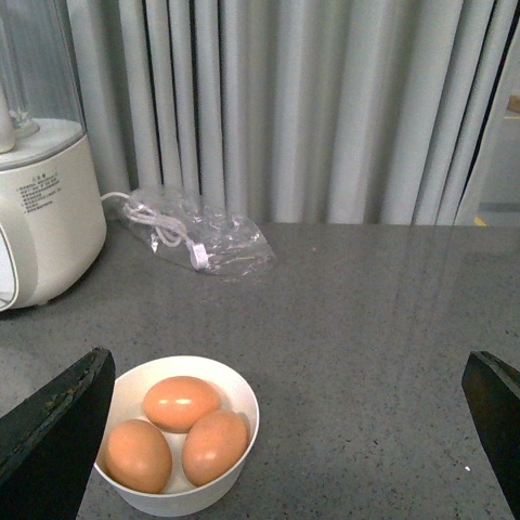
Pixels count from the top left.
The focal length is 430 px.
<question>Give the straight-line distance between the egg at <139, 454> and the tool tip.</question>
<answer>22.2 cm</answer>
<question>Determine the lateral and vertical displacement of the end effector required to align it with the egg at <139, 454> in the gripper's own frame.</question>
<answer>left by 7.9 cm and down by 17.8 cm</answer>
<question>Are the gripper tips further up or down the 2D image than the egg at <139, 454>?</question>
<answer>up</answer>
